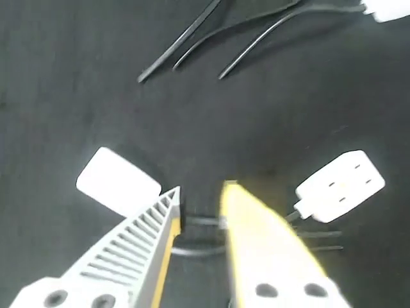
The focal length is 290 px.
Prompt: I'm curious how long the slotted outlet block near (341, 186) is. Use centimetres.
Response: It's 5.6 cm long.

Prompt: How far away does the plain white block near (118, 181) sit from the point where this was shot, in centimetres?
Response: About 19.8 cm from the camera.

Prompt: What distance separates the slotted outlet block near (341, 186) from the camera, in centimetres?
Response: Looks like 18.8 cm.

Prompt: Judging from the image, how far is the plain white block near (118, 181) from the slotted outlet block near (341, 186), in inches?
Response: 5.7 in or so.

